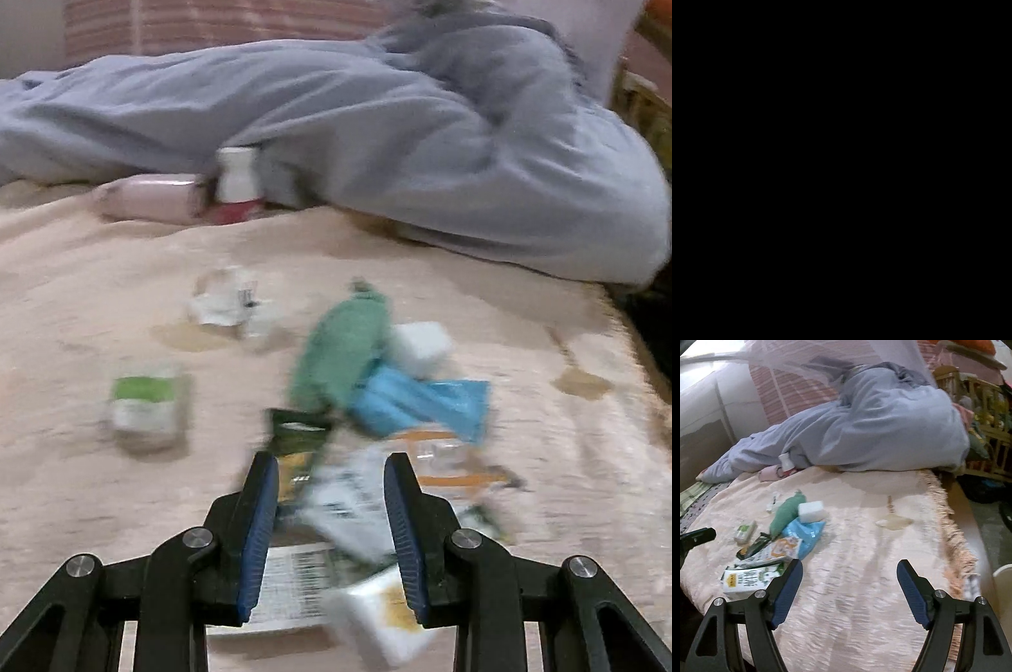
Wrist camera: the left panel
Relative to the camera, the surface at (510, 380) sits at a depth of 0.344 m.
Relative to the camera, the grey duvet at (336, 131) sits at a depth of 0.382 m.
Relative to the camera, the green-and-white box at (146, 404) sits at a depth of 0.270 m.
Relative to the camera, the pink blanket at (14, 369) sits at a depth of 0.278 m.
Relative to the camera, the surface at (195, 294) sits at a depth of 0.383 m.
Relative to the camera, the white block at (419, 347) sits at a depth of 0.315 m.
